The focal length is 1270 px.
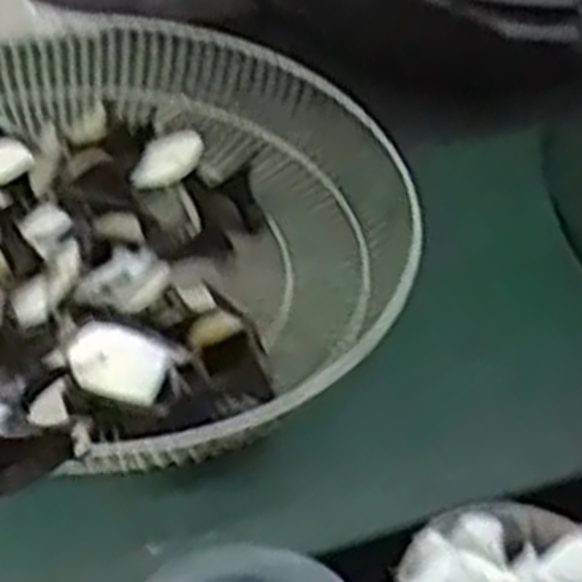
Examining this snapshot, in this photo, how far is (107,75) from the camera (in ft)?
3.336

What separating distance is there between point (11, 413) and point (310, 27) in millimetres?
583

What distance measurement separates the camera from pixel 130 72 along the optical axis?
1.011 m

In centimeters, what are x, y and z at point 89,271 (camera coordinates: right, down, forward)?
(-13.9, -1.3, 86.7)

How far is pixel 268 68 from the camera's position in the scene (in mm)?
980

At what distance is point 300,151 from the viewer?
989 mm

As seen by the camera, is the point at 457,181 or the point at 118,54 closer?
the point at 457,181

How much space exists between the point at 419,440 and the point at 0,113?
39.7 cm

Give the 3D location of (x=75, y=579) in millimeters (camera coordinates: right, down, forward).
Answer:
(-129, 173, 754)

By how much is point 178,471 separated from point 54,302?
0.446 feet

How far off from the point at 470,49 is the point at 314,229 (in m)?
0.185

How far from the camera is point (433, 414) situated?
870mm

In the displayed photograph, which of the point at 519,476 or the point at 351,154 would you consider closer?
the point at 519,476

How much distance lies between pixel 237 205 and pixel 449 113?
18.9cm

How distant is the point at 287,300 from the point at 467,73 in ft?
0.749

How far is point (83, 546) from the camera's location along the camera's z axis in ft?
2.467

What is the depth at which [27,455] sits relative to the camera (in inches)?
21.82

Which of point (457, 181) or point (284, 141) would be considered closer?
point (457, 181)

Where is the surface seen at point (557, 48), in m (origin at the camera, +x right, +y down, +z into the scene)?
(0.203, -0.186, 0.981)

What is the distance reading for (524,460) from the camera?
85.8 centimetres

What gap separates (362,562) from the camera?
0.688 meters
